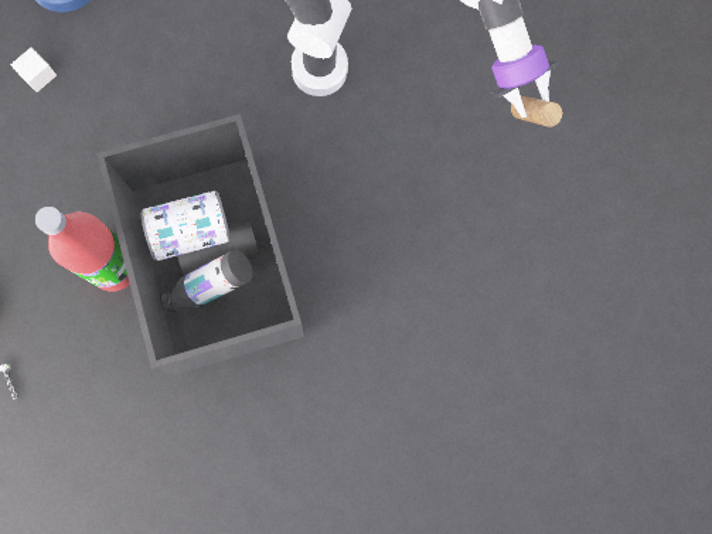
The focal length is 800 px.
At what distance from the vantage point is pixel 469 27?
1312mm

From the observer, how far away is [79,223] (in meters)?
0.99

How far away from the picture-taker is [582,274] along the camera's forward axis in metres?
1.25

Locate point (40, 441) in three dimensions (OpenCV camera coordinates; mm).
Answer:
(-460, 254, 1163)

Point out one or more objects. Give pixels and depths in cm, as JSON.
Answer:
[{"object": "cylinder", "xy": [540, 112], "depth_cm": 109.3}, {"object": "block", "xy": [33, 70], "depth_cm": 122.2}, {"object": "bottle", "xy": [84, 247], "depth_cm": 99.8}, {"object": "can", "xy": [184, 225], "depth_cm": 107.9}]

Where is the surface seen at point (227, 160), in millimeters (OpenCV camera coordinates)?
(-199, -164, 1231)

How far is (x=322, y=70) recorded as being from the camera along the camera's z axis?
4.013 feet

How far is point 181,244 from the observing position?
1.09 metres

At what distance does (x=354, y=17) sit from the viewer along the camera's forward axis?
1306 mm

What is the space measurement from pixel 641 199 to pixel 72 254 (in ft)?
2.80

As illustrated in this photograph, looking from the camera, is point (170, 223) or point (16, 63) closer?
point (170, 223)

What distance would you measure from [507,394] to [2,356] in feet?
2.48

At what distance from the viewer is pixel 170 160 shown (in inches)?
45.57

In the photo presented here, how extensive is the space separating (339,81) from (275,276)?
0.32 m

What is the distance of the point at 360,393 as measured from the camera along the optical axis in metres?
1.20

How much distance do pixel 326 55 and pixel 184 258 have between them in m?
0.35
